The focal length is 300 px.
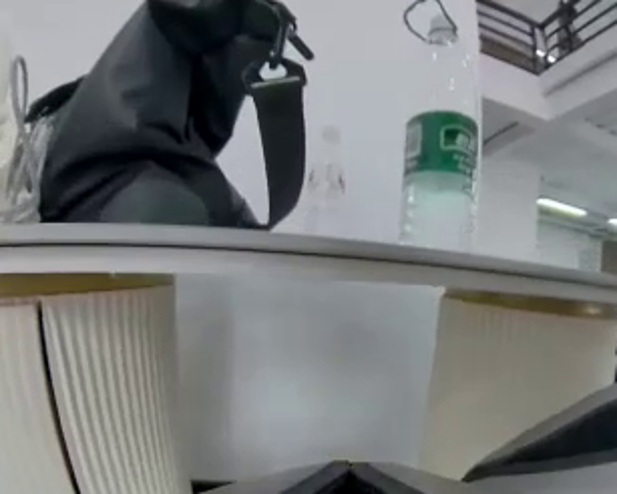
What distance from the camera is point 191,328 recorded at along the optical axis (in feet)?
2.370

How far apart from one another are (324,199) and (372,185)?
12.3 cm

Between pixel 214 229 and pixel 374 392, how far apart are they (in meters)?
0.727

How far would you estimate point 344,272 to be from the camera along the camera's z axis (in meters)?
0.192

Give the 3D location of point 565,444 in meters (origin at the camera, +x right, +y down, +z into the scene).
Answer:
(0.112, 0.081, 0.086)

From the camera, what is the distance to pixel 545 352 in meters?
0.277

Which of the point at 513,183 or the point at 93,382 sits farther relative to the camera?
the point at 513,183

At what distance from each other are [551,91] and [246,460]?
3621mm

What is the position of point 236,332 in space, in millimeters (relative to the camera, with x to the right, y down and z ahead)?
(-183, 207, 728)

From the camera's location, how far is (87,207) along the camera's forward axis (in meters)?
0.224

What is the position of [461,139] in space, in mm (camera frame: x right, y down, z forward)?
(159, -121, 303)

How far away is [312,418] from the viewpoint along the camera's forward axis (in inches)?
28.38

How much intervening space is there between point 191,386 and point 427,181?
2.372ft

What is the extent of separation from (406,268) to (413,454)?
83.4cm

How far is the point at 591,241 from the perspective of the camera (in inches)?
179.41

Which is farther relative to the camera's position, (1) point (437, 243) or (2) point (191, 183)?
(1) point (437, 243)

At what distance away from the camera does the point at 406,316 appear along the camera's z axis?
758 mm

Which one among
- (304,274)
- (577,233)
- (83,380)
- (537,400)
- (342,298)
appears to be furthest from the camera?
(577,233)

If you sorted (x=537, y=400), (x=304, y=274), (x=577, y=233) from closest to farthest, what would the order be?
(x=304, y=274)
(x=537, y=400)
(x=577, y=233)

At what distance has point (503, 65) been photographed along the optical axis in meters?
2.379

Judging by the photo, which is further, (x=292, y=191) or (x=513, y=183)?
(x=513, y=183)

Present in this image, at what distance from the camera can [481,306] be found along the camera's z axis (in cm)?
34.6

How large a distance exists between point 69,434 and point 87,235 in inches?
8.06
